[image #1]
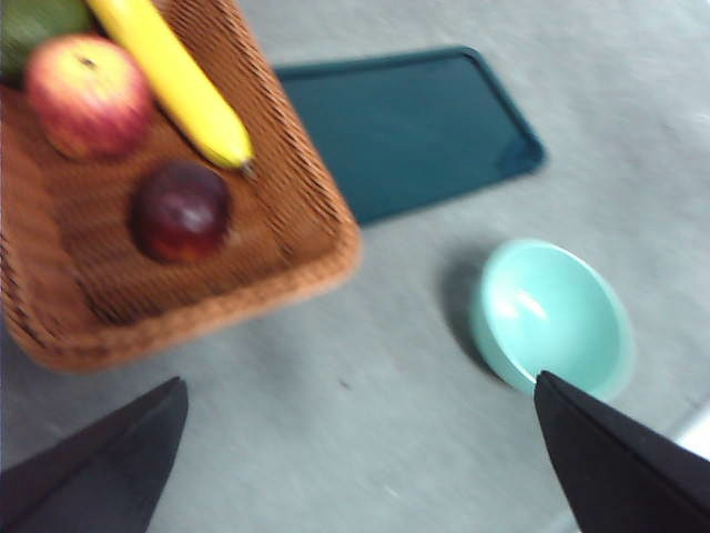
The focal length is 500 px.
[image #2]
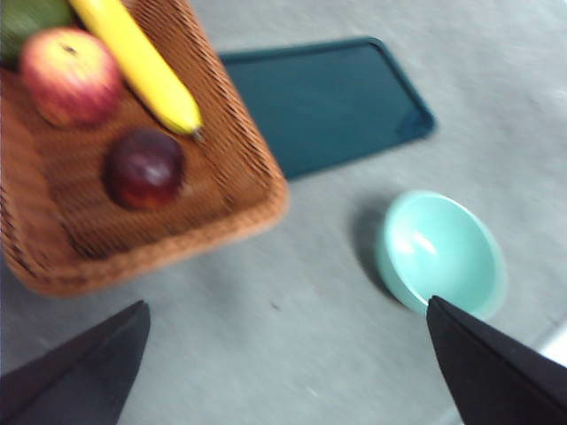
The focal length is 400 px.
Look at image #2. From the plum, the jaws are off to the right as seen in the photo.
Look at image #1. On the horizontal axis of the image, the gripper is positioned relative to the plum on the right.
